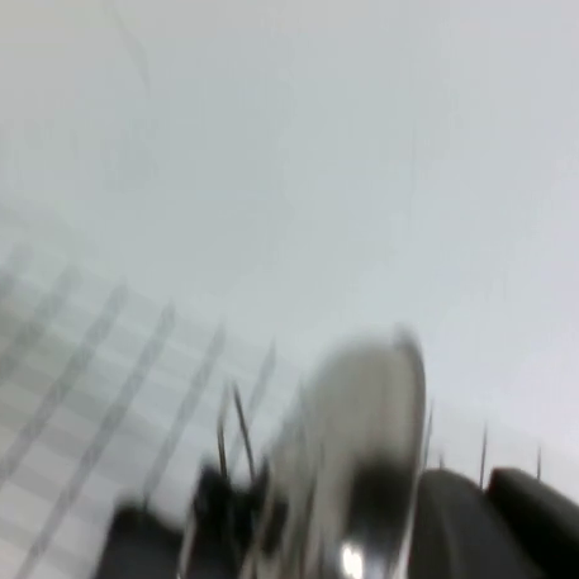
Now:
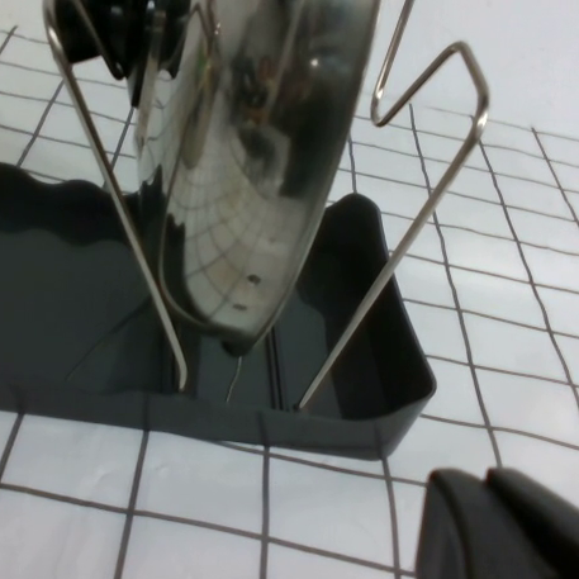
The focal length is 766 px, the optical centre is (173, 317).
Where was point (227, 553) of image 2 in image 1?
out of view
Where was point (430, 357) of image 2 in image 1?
out of view
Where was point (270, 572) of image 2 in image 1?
out of view
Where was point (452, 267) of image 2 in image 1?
out of view
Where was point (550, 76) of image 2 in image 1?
out of view
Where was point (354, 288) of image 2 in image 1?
out of view
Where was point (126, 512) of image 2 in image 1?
out of view
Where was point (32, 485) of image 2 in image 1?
out of view
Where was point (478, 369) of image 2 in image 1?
out of view
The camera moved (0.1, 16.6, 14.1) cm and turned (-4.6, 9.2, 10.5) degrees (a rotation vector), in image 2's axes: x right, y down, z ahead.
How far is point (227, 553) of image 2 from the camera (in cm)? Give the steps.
Same point in image 1: out of view, so can't triangulate
Depth: about 27.0 cm
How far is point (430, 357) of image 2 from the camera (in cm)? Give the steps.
Same point in image 1: out of view, so can't triangulate
Depth: about 37.2 cm
